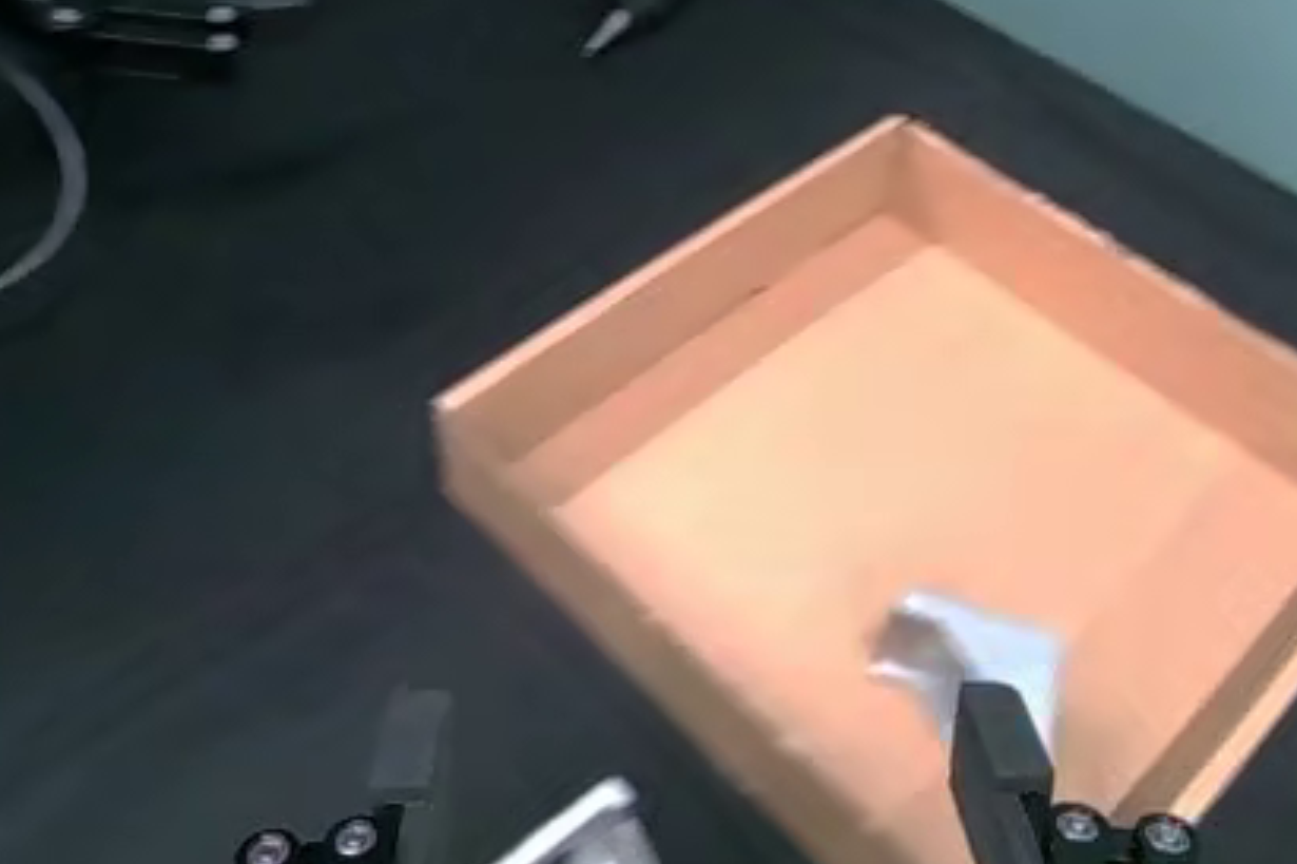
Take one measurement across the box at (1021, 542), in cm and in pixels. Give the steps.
Physical span ≈ 20.2 cm
Opposite edges: (707, 228), (1242, 763)
Span in the image = √((1242 − 707)² + (763 − 228)²) = 757 px
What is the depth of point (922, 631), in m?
0.307
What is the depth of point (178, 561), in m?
0.345
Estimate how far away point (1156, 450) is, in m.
0.386
